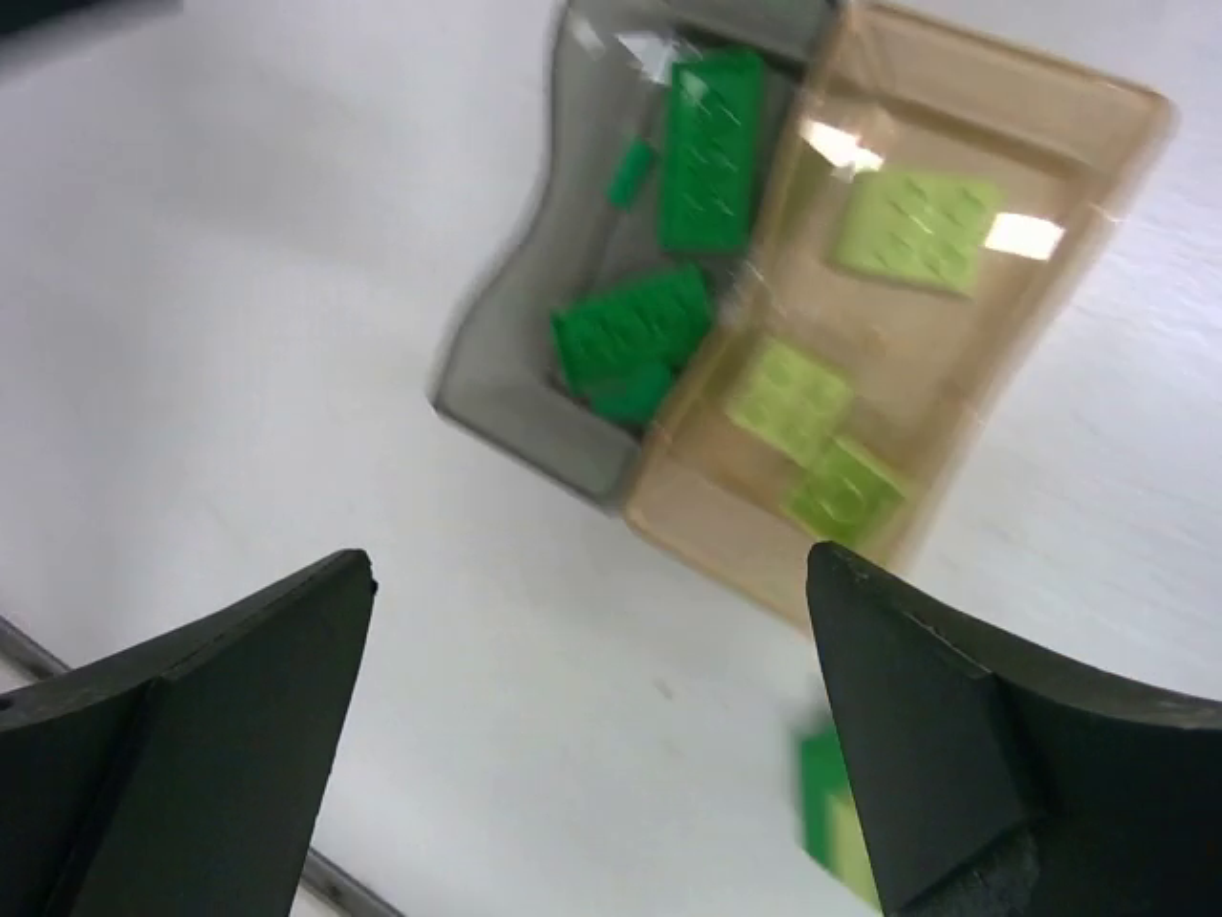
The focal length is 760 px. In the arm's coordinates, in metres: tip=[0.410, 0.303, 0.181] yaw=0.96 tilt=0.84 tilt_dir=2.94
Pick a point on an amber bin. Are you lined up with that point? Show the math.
Amber bin: pixel (909, 90)
Where the gripper would land if it went straight down: (762, 468)
Offset right in the image ≈ 0.049 m
Offset up in the image ≈ 0.126 m
Image right, in the arm's axes = (cos(yaw), sin(yaw)) = (cos(0.96), sin(0.96)) = (0.574, 0.819)
Image up, in the arm's axes = (-sin(yaw), cos(yaw)) = (-0.819, 0.574)
Move = offset right × image right + offset up × image up = 0.049 × (0.574, 0.819) + 0.126 × (-0.819, 0.574) = (-0.075, 0.112) m
New position = tip + move = (0.410, 0.303) + (-0.075, 0.112) = (0.335, 0.415) m
Length of the move = √((-0.075)² + 0.112²) = 0.135 m
Lined up (within 0.02 m)? 0.135 ≥ 0.02, so no
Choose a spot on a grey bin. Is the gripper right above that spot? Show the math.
Grey bin: pixel (579, 247)
Where the gripper would land if it went straight down: (762, 468)
Offset right in the image ≈ -0.072 m
Offset up in the image ≈ 0.085 m
Image right, in the arm's axes = (cos(yaw), sin(yaw)) = (cos(0.96), sin(0.96)) = (0.574, 0.819)
Image up, in the arm's axes = (-sin(yaw), cos(yaw)) = (-0.819, 0.574)
Move = offset right × image right + offset up × image up = -0.072 × (0.574, 0.819) + 0.085 × (-0.819, 0.574) = (-0.111, -0.010) m
New position = tip + move = (0.410, 0.303) + (-0.111, -0.010) = (0.299, 0.293) m
Length of the move = √((-0.111)² + (-0.010)²) = 0.111 m
Lined up (within 0.02 m)? 0.111 ≥ 0.02, so no
